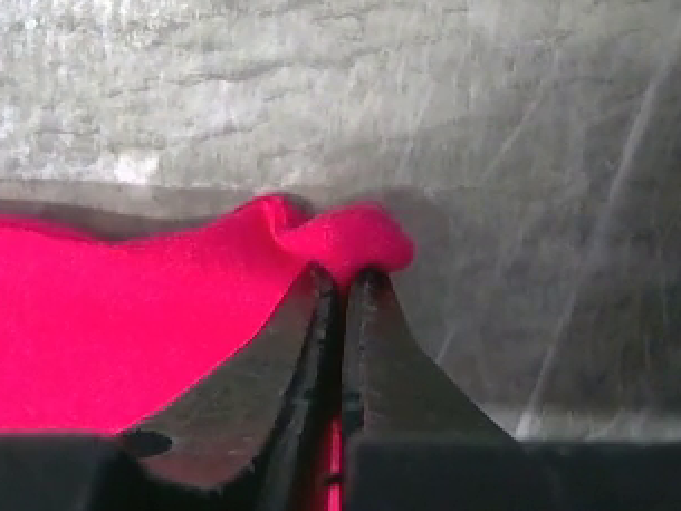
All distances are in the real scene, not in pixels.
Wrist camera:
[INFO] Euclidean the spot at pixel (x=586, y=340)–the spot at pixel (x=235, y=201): 66 millimetres
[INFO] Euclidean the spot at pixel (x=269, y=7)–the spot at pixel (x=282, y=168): 27 millimetres
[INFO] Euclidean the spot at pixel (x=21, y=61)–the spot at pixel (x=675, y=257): 115 millimetres
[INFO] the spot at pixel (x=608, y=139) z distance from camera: 142 millimetres
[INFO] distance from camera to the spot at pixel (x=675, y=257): 149 millimetres
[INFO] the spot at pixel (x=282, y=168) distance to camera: 147 millimetres
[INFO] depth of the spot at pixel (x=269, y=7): 138 millimetres
